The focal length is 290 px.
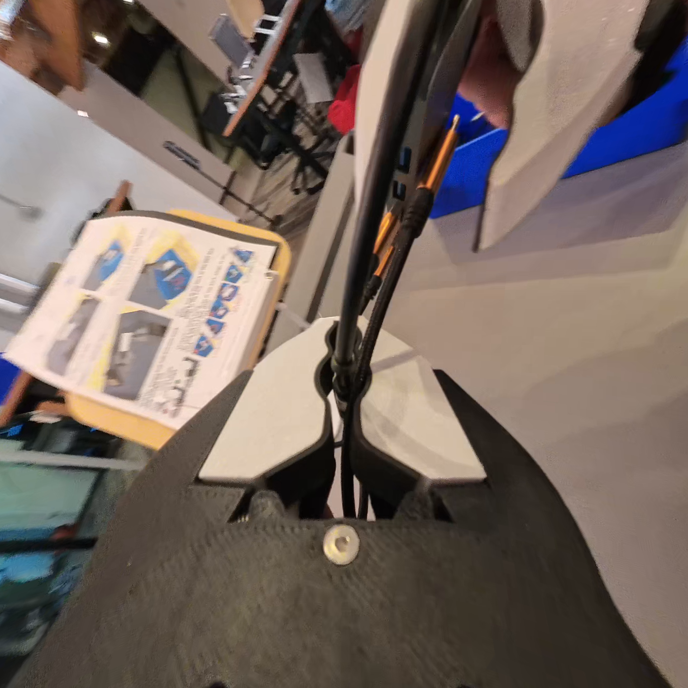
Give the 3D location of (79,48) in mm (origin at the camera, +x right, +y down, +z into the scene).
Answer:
(-4246, -4746, 4632)

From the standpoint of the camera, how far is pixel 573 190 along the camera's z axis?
316mm

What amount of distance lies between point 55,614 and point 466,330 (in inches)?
262.44

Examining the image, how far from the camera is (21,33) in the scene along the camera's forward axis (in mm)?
4024

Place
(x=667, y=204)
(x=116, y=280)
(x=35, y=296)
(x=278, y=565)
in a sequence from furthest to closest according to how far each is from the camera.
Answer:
(x=35, y=296) > (x=116, y=280) > (x=667, y=204) > (x=278, y=565)

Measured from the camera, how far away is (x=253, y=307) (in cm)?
39.2

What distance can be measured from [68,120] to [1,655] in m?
7.040

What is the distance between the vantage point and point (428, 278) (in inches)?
16.77

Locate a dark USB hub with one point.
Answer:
(404,160)

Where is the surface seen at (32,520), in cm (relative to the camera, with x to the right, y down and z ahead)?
(-485.6, 275.3, 449.4)

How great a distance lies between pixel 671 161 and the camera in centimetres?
26.1

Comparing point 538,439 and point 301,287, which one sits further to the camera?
point 301,287

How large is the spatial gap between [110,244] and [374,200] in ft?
1.888

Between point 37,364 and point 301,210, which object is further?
point 301,210

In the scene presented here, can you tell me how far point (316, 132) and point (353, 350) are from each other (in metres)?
3.855

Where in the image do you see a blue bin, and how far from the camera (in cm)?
[469, 175], 35.5 cm

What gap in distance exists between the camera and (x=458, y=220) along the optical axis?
0.422 meters

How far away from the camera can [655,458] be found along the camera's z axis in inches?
8.12

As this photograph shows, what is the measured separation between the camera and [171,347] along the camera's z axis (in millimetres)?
405
